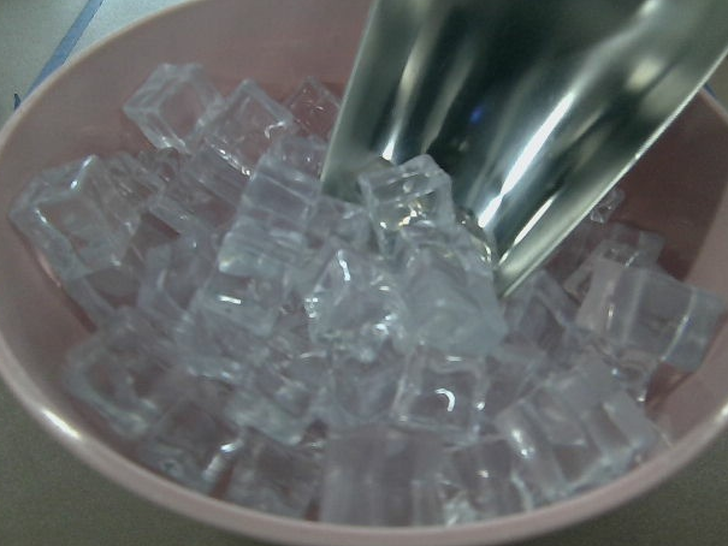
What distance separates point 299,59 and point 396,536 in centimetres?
18.4

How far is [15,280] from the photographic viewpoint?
0.13 meters

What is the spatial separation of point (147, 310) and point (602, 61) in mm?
148

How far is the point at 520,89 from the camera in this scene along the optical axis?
0.15m

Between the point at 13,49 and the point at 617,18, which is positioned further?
the point at 13,49

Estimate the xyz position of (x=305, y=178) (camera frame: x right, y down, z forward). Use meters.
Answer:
(-0.017, -0.027, 0.159)

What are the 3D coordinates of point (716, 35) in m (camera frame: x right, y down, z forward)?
(0.091, -0.061, 0.142)

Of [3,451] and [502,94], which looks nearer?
[502,94]

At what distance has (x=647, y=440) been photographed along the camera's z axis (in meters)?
0.12

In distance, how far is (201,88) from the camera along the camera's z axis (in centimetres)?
19.3

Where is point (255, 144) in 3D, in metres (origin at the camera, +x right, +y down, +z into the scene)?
(-0.038, -0.045, 0.198)

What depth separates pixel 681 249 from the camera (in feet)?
0.56

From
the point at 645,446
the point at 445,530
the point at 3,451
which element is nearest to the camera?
the point at 445,530

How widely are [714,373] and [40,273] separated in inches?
6.75

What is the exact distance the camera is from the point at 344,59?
8.73 inches

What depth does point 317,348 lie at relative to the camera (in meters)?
0.13

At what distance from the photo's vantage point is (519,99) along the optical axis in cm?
14.8

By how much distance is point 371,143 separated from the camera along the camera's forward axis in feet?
0.52

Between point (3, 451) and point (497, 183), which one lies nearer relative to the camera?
point (497, 183)

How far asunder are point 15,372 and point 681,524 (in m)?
0.20

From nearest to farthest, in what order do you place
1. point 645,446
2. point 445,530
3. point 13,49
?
point 445,530
point 645,446
point 13,49

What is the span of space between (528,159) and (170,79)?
122 millimetres

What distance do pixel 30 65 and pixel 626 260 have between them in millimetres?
357
